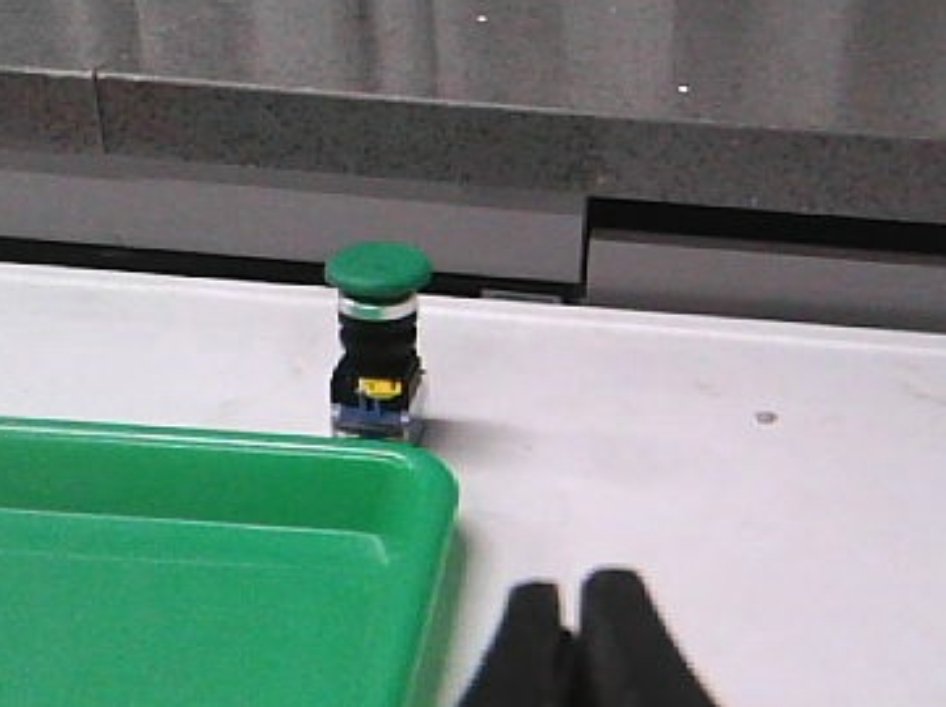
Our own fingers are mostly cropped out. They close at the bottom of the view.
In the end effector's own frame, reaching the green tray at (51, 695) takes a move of 15 centimetres to the left, 16 centimetres down and 21 centimetres forward.
